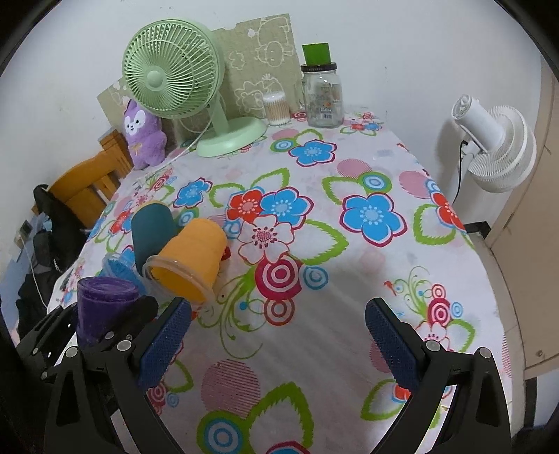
Say which is nearer to the lens: the point at x=371, y=343 or the green fan near x=175, y=77. Answer: The point at x=371, y=343.
Less than 550 mm between the lens and the counter near x=314, y=244? Answer yes or no. Answer: Yes.
Say how far the green fan near x=175, y=77 is from the counter near x=314, y=244. I need it in mm. Answer: 340 mm.
What's the distance to the point at x=265, y=73 from the camera position (mm)? Answer: 420 mm.
Let me check the distance from the point at x=260, y=354 to the point at x=116, y=296. I need it in mm. Answer: 128 mm.
